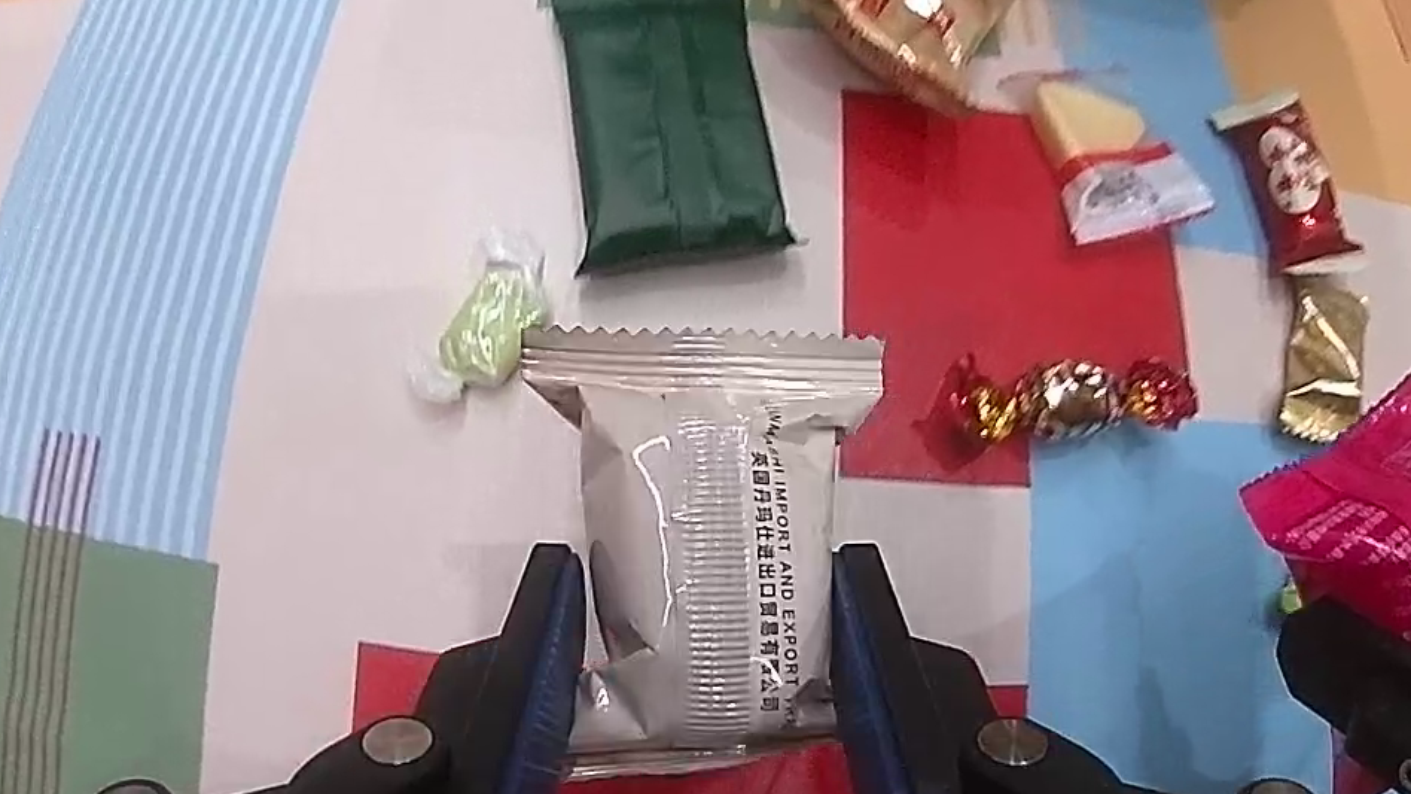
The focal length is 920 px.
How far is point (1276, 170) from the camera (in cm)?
22.7
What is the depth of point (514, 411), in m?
0.205
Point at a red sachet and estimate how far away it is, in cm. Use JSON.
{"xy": [1386, 526], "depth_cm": 10.6}
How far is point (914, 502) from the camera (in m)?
0.204
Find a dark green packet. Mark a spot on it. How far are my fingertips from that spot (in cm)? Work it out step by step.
Where the fingertips would meet: at (701, 578), depth ≈ 13.1 cm
Dark green packet: at (658, 76), depth ≈ 22.6 cm
Ahead = object depth - fingertip depth = 22.6 - 13.1 = 9.5 cm
Right of the fingertips ≈ -1.1 cm
Down from the fingertips ≈ -10.2 cm
Distance = √(ahead² + right² + down²) = √(9.5² + (-1.1)² + (-10.2)²) = 14.0 cm
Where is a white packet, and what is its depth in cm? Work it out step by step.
Location: (709, 440)
Edge pixels: (693, 753), (703, 333)
Size in pixels = √((703 - 693)² + (753 - 333)²) = 420 px
Actual size ≈ 5.4 cm
Distance from the camera = focal length × actual size / size in pixels = 920 × 5.4 / 420 = 11.8 cm
